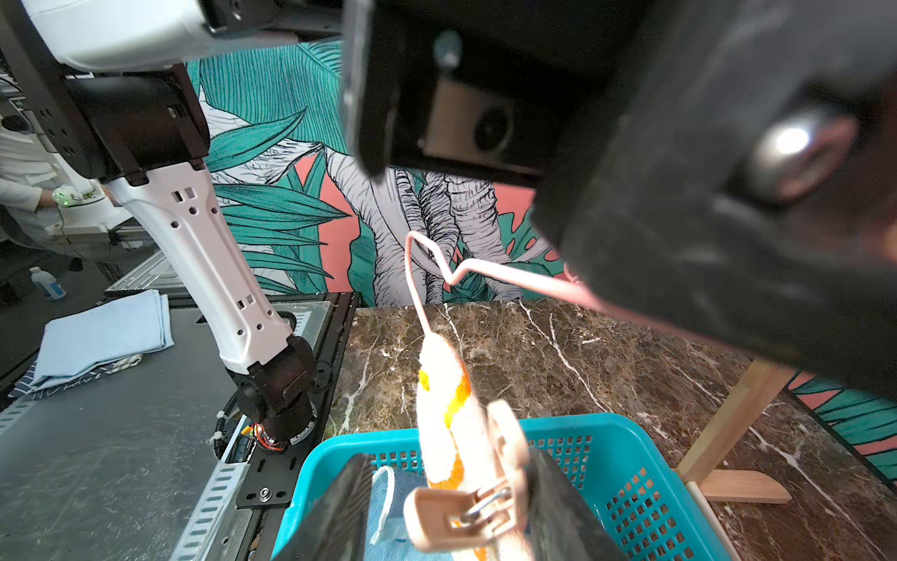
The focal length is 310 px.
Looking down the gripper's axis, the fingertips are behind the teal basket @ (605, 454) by 17 cm.
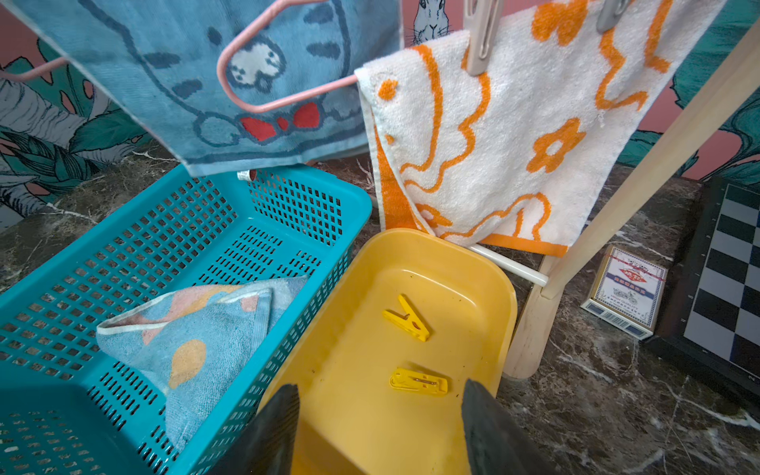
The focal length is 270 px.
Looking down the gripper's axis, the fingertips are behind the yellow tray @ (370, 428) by 9 cm.
